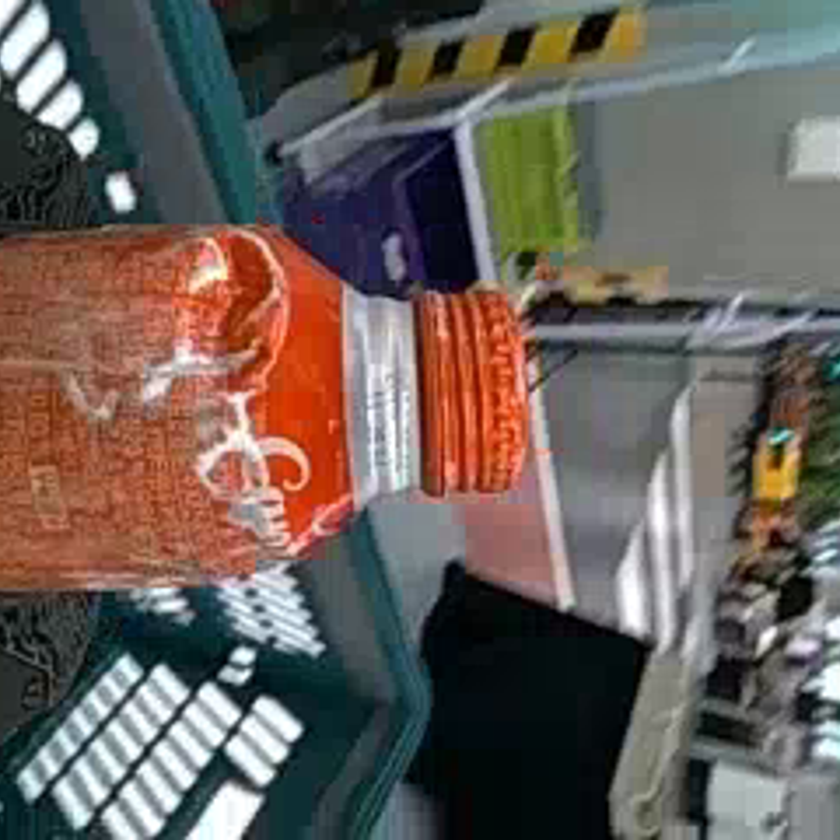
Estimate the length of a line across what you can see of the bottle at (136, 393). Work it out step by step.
True span ≈ 6.6 cm
Edges: (133, 228), (141, 585)
Apparent span = √((141 - 133)² + (585 - 228)²) = 357 px
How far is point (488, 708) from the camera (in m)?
1.899
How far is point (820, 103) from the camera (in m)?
1.627
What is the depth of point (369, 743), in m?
0.401
